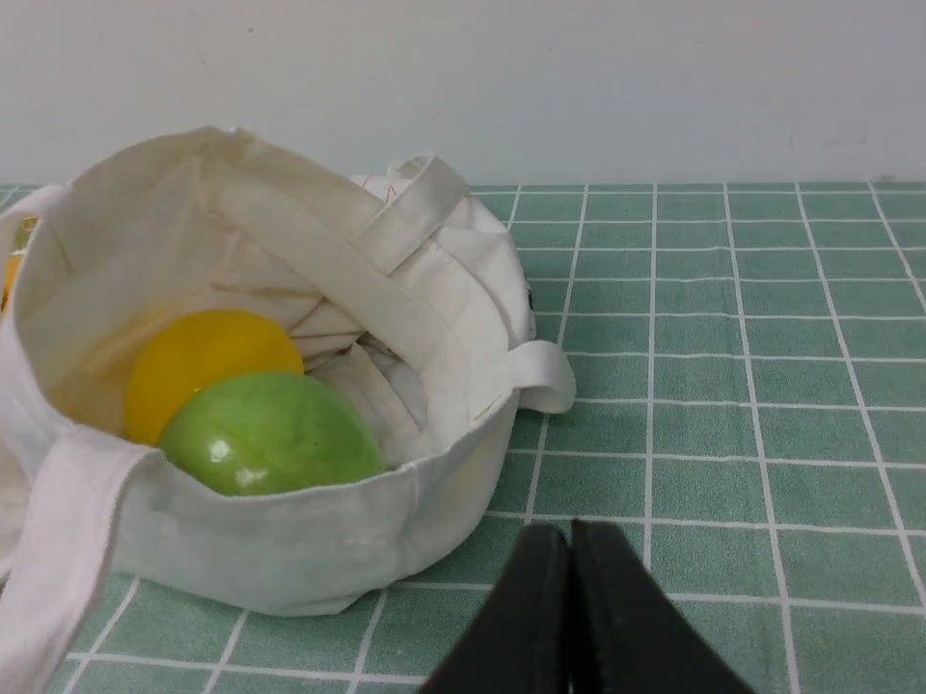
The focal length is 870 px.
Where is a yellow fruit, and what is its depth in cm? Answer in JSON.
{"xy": [219, 345], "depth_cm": 34.7}
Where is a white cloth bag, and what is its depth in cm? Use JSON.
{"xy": [206, 223], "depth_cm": 38.0}
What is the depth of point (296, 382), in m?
0.312
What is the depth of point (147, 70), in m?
0.619
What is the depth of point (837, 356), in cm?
43.5
